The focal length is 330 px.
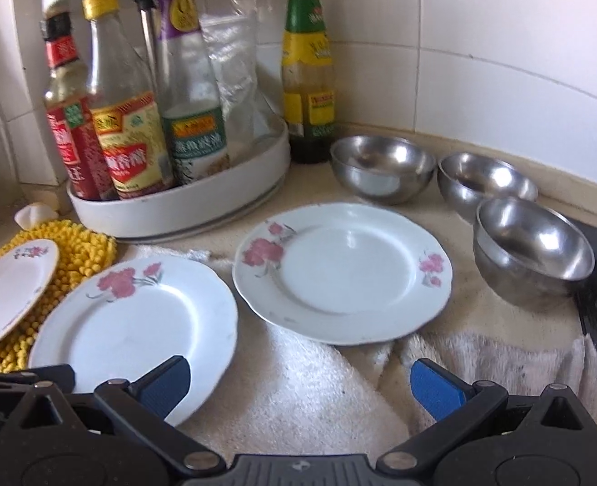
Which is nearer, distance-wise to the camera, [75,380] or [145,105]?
[75,380]

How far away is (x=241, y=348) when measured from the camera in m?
0.21

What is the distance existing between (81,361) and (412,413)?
0.23 metres

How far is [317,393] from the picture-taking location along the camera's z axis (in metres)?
0.18

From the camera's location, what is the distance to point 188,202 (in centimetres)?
31.5

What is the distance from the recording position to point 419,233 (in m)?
0.30

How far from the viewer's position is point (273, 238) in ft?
1.00

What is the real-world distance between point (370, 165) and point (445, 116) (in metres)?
0.15

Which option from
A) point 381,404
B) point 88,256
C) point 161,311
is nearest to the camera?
point 381,404

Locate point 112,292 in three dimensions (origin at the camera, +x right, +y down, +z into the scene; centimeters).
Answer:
(-16.3, 3.9, 26.6)

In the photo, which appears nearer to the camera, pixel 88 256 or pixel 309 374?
pixel 309 374

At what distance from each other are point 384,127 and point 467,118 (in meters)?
0.12

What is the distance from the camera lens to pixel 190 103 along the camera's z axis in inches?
11.54

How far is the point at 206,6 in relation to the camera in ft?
1.46

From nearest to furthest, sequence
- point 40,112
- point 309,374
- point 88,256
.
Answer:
point 309,374
point 88,256
point 40,112

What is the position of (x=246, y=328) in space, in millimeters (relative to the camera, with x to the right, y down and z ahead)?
(-36, 58, 227)

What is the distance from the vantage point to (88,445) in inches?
1.91

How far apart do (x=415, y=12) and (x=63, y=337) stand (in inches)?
20.59

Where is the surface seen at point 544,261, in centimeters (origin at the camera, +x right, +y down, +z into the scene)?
(21.3, 1.0, 24.0)

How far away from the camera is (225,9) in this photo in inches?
17.22

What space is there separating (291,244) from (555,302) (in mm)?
228

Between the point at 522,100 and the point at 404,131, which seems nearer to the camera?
the point at 522,100

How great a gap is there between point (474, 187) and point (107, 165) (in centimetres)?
38.7
